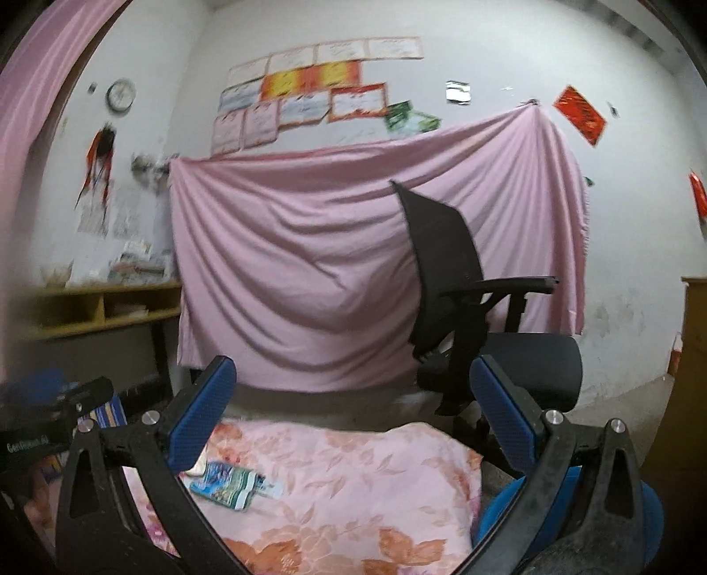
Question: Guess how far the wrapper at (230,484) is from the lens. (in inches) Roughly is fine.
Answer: ~8 inches

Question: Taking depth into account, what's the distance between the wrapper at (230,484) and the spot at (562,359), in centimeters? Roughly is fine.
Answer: ~72 centimeters

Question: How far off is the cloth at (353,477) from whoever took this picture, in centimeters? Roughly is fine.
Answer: ~24 centimeters

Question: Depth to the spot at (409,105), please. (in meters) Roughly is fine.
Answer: ~1.02 meters

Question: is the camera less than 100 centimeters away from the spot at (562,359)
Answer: yes

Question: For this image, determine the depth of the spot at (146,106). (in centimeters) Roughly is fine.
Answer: ~102 centimeters

